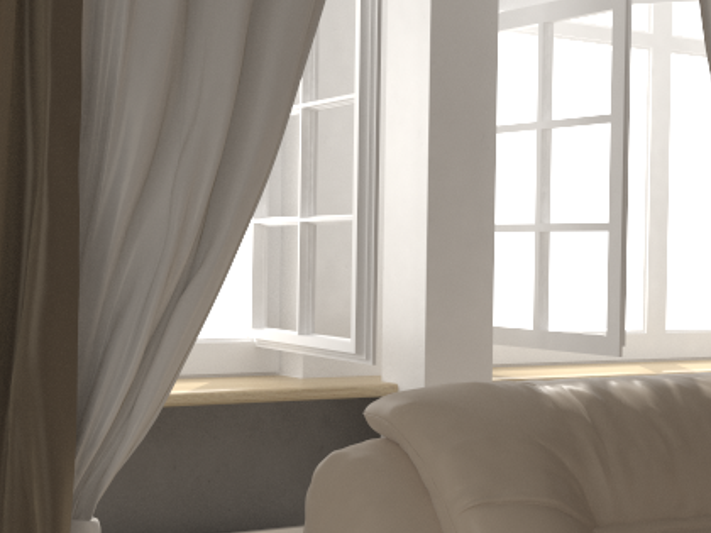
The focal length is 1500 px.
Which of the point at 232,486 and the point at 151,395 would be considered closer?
the point at 151,395

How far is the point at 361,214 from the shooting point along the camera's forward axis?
3318mm

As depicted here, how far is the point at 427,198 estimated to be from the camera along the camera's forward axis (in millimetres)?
3629

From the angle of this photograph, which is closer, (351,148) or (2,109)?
(2,109)

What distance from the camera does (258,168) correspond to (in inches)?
118

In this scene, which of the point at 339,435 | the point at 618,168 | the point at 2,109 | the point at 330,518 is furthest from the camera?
the point at 339,435

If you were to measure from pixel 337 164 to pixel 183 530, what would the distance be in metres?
1.00

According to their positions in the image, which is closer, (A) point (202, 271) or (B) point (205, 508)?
(A) point (202, 271)

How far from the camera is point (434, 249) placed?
364cm

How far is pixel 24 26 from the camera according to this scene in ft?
9.08

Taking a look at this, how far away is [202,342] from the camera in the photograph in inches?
152

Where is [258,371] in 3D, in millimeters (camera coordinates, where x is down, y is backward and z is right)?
(272, -3940, -249)

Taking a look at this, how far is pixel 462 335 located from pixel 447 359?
72 millimetres

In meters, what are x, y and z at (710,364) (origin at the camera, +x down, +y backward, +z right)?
(0.30, -4.51, 1.08)

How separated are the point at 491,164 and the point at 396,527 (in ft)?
4.87

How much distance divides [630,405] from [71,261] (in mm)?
1029

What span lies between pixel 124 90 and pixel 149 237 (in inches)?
11.1

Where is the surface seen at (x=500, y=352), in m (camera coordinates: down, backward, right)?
(0.25, -4.32, 0.42)

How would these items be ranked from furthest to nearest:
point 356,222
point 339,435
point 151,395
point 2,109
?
point 339,435 → point 356,222 → point 151,395 → point 2,109

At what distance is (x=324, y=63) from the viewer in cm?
390

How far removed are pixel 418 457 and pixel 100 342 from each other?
75 cm

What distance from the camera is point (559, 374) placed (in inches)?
160

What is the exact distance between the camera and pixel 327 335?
139 inches
